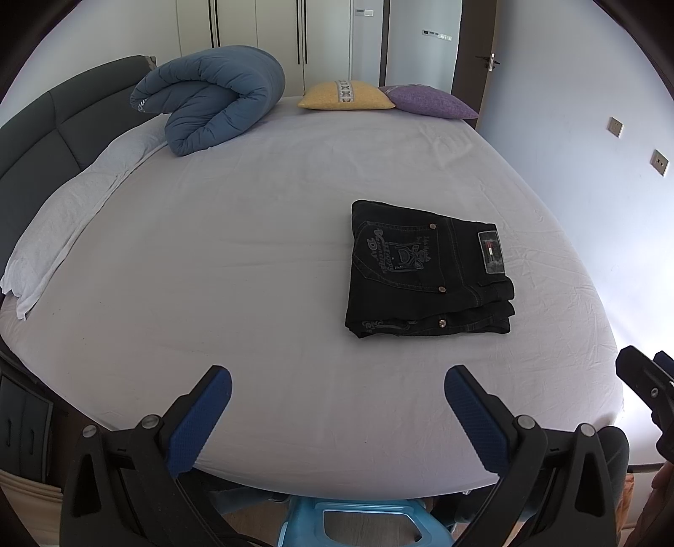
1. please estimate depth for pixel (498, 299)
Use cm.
Approximately 33.5 centimetres
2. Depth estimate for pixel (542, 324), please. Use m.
Approximately 0.331 metres
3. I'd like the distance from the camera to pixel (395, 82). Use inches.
Approximately 74.6 inches
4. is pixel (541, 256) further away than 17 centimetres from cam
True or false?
True
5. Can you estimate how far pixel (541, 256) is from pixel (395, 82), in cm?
Approximately 247.2 centimetres
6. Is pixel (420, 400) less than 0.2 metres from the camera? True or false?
False
